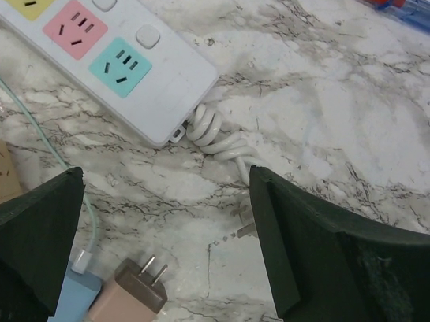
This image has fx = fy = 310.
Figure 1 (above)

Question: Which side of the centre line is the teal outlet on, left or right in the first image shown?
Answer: left

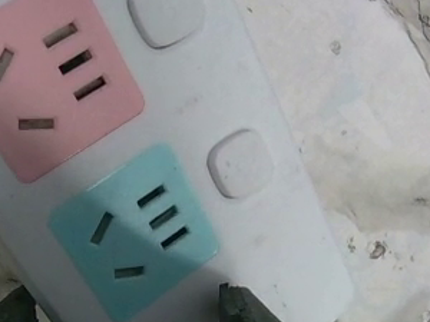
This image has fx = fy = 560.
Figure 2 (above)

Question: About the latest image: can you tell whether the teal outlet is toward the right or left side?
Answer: left

